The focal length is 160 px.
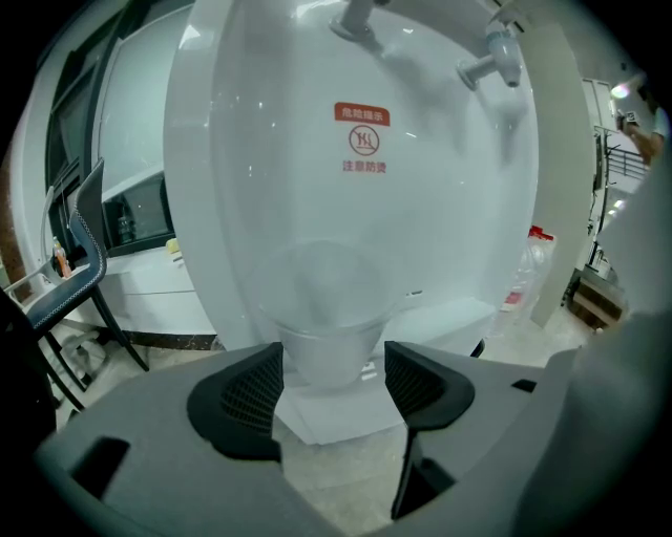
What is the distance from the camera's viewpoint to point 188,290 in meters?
0.393

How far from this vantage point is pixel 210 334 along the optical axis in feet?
1.551

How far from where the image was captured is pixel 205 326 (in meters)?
0.459

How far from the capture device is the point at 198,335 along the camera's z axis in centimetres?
47.4

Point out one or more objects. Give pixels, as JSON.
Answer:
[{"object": "white water dispenser", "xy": [358, 211]}, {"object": "clear plastic cup", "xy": [324, 315]}]
